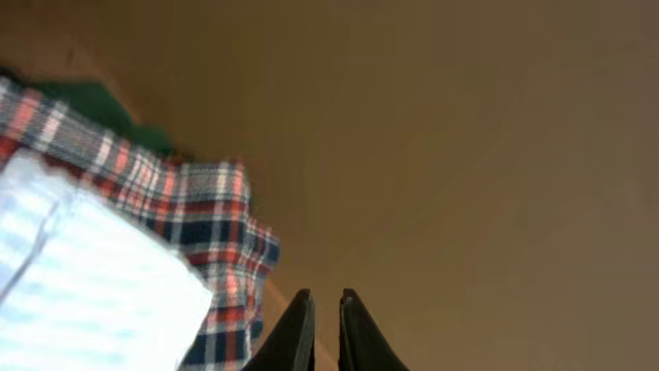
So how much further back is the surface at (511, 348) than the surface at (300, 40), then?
Approximately 11.9 centimetres

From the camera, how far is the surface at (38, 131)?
Approximately 16.2 centimetres

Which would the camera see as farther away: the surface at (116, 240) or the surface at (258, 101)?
The surface at (258, 101)

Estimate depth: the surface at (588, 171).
Approximately 28.2 centimetres

